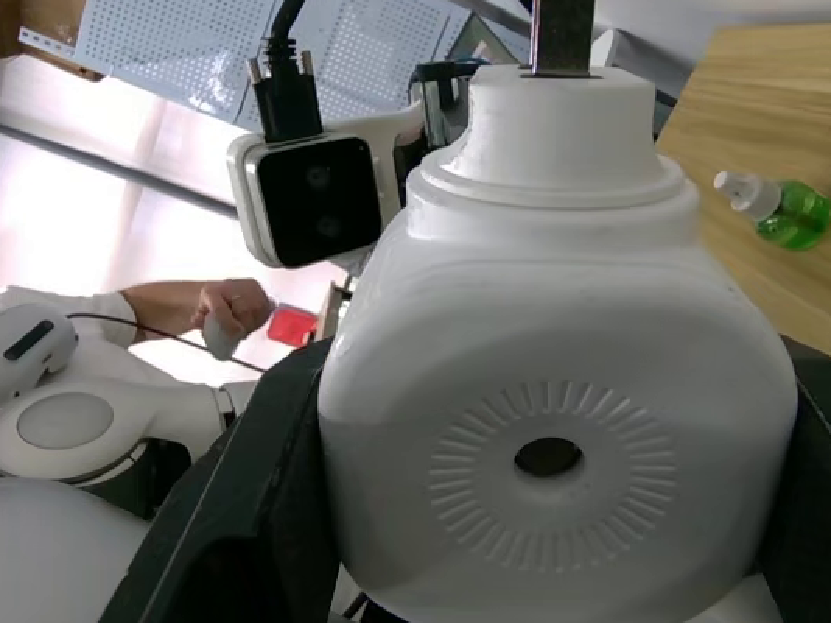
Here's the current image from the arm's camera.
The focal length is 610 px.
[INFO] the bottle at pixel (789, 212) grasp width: 4 centimeters
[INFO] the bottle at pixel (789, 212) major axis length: 8 centimeters
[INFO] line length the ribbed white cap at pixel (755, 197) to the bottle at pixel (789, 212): 3 centimeters
